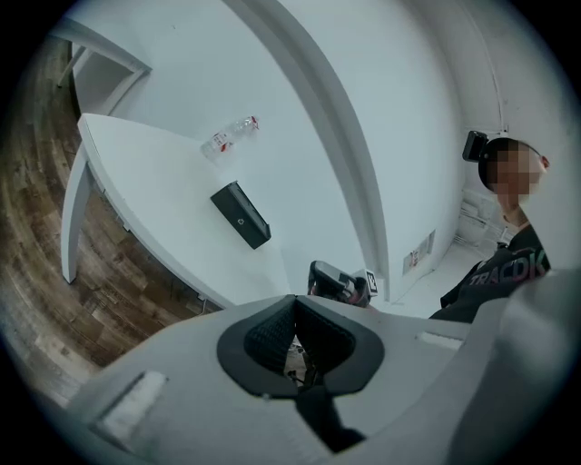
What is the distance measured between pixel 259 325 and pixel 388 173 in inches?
37.36

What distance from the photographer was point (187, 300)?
767mm

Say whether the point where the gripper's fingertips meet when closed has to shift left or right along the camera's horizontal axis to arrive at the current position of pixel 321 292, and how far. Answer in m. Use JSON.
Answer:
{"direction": "right", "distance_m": 0.053}

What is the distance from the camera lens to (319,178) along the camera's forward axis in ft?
2.541

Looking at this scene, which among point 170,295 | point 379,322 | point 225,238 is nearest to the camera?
point 379,322

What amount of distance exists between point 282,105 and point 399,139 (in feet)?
2.349

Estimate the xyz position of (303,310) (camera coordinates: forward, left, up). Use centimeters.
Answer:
(9.1, -0.9, -5.8)

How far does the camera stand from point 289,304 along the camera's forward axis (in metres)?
0.093

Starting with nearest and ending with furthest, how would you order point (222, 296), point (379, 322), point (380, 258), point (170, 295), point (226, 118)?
1. point (379, 322)
2. point (222, 296)
3. point (226, 118)
4. point (170, 295)
5. point (380, 258)

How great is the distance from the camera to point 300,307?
0.094 meters

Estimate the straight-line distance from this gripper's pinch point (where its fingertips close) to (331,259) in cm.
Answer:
105.0

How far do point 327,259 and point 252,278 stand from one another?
0.812 meters

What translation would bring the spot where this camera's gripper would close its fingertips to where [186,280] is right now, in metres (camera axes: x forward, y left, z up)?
(0.089, 0.193, -0.035)

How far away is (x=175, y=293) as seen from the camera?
2.334ft

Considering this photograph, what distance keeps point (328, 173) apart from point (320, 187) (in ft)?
0.305

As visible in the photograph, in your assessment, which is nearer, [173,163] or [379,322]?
[379,322]

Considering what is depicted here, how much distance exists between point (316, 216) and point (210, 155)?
0.689m

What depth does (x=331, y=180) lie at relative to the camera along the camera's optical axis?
79.5 cm

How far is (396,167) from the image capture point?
2.268ft

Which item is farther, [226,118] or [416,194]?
[416,194]

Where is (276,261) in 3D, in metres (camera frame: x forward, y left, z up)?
(0.695, 0.078, -0.161)

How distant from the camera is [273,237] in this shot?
878 millimetres

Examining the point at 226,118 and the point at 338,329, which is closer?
the point at 338,329

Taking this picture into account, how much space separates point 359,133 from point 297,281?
1107 mm

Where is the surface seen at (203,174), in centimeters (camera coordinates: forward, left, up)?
(42.7, 31.7, 20.0)

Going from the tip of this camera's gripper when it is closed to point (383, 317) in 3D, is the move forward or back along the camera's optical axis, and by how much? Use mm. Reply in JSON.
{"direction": "back", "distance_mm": 47}

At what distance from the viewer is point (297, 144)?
0.664 metres
